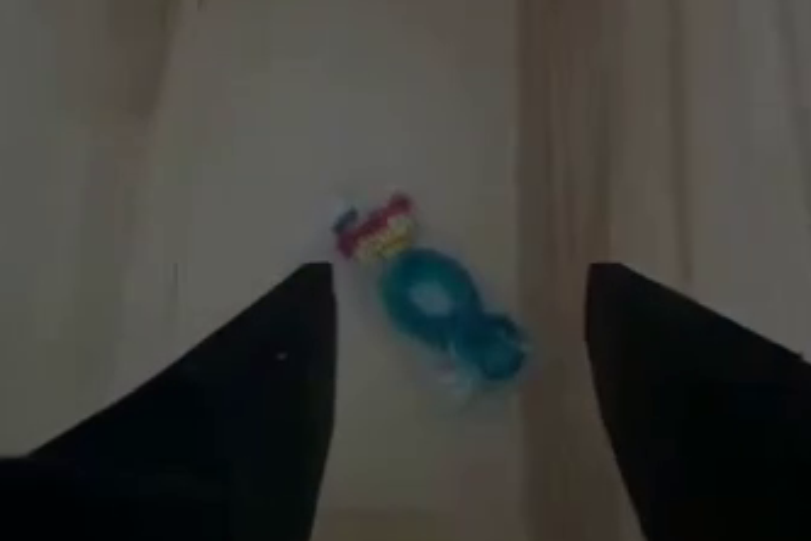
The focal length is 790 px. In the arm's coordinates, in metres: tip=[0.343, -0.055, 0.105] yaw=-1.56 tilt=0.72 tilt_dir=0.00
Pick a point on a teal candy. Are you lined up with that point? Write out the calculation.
Teal candy: at (449, 318)
Where the gripper would land if lowered straight down: (428, 373)
Gap right in the image ≈ 0.006 m
Gap up in the image ≈ 0.014 m
Image right, in the arm's axes = (cos(yaw), sin(yaw)) = (cos(-1.56), sin(-1.56)) = (0.011, -1.000)
Image up, in the arm's axes = (-sin(yaw), cos(yaw)) = (1.000, 0.011)
Move = gap right × image right + gap up × image up = 0.006 × (0.011, -1.000) + 0.014 × (1.000, 0.011) = (0.014, -0.006) m
Goal = tip + move = (0.343, -0.055) + (0.014, -0.006) = (0.357, -0.061) m
Distance to move = √(0.014² + (-0.006)²) = 0.015 m
Lined up (within 0.02 m)? 0.015 < 0.02, so yes
